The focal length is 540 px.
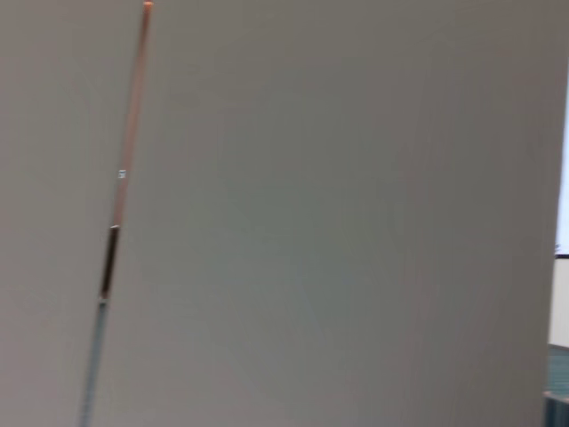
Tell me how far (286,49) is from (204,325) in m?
0.215

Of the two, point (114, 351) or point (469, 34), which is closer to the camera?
point (114, 351)

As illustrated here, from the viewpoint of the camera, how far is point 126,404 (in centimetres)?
37.6

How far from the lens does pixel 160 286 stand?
15.06 inches

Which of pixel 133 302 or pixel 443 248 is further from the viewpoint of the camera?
pixel 443 248

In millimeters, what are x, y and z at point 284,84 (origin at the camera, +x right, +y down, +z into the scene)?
(-4, -99, 411)

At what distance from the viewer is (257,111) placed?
15.88 inches

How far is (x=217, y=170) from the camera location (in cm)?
39.2

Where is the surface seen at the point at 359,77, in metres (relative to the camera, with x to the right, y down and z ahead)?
(0.055, -0.110, 0.433)

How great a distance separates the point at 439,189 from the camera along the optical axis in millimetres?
461

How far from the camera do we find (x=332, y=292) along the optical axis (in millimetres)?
422

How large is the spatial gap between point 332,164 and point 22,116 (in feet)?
0.728

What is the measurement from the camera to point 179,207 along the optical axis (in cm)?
38.5

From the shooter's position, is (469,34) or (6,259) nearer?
(6,259)

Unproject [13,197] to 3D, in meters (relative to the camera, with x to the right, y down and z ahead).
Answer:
(-0.186, -0.011, 0.365)

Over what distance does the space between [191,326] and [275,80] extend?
193mm

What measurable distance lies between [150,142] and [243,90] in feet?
0.257

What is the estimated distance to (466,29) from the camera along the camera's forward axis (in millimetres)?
473

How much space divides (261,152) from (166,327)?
145 mm

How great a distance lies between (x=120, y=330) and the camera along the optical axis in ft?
1.239

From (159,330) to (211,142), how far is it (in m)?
0.139
